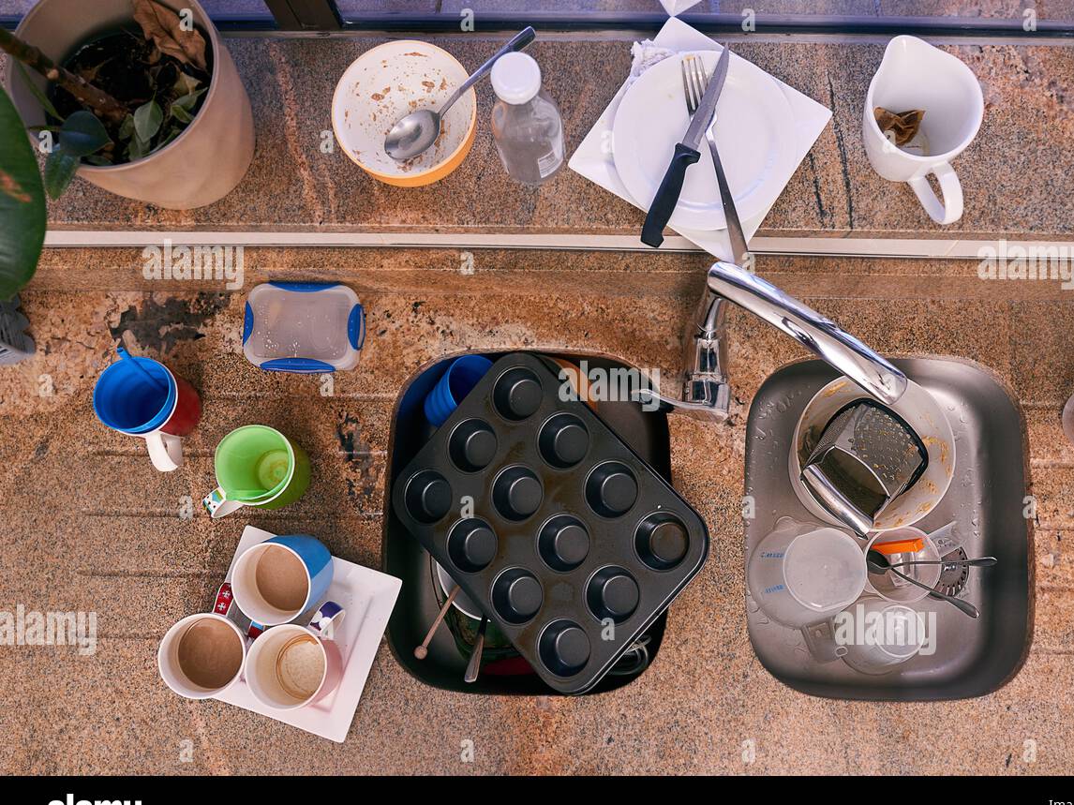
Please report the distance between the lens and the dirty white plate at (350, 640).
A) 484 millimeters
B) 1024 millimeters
B)
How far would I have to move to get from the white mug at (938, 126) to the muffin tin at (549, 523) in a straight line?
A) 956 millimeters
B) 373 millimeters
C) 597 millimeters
C)
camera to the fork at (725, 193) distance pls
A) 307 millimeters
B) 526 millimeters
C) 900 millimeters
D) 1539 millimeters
C)
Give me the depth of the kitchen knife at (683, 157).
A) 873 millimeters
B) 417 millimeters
A)
